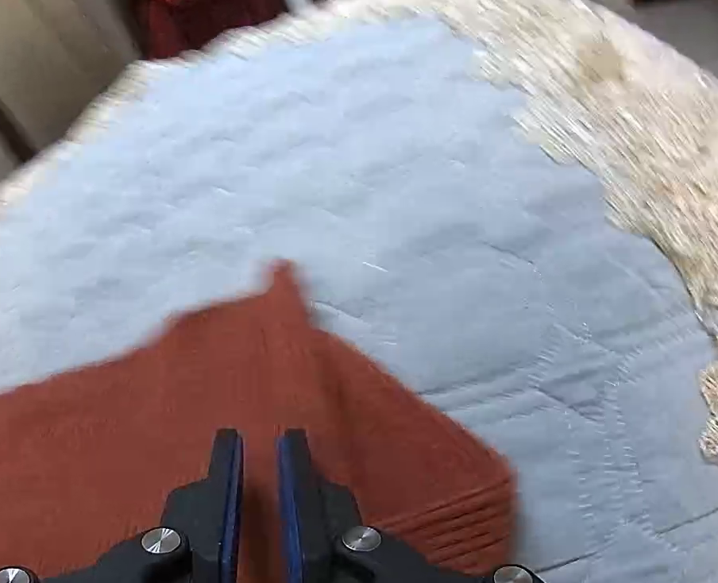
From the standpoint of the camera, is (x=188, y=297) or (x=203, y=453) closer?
(x=203, y=453)

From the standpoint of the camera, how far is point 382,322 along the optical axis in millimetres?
169

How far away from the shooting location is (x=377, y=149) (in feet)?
0.785

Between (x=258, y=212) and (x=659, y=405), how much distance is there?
198 millimetres

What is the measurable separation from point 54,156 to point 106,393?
47.0cm

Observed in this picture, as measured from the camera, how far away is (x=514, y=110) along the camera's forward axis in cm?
22.0

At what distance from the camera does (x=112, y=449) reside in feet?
0.526

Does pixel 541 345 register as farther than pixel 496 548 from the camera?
Yes

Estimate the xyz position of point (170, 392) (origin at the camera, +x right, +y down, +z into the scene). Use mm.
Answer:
(-69, 38, 169)

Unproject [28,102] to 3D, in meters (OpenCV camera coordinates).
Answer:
(-0.772, -0.484, 0.931)

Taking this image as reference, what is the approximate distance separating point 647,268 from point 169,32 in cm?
104.4

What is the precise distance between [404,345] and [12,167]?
3.032 feet

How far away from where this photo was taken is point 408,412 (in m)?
0.136

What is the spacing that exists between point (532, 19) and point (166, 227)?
10.74 inches

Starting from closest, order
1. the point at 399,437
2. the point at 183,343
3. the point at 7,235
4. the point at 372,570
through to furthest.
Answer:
the point at 372,570 < the point at 399,437 < the point at 183,343 < the point at 7,235

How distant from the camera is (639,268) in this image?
14.5 cm

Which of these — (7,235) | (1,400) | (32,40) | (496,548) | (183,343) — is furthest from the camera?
(32,40)

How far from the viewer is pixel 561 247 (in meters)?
0.162

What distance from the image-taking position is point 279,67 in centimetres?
37.3

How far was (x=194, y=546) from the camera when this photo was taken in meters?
0.073

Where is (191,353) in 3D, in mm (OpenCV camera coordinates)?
(-63, 23, 178)

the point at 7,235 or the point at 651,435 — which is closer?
the point at 651,435

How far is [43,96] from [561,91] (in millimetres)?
1168
